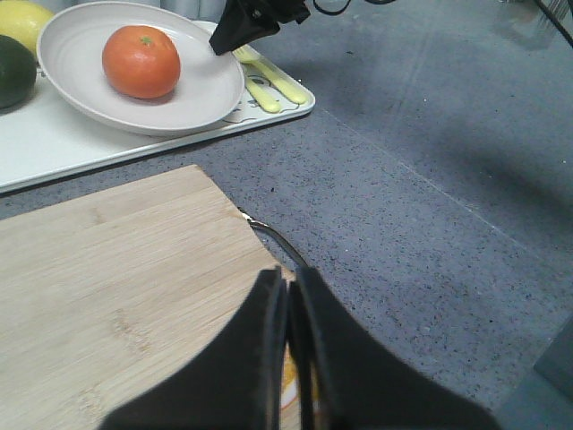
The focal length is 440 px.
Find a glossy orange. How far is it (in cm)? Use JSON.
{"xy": [140, 57], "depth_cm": 41.0}
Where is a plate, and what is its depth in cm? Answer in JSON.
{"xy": [208, 93], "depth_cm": 48.6}
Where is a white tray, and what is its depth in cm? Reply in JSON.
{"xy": [50, 142], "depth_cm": 40.2}
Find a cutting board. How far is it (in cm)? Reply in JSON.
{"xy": [122, 278], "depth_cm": 29.3}
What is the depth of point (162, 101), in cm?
46.1
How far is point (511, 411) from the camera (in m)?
0.284
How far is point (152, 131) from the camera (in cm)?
39.9
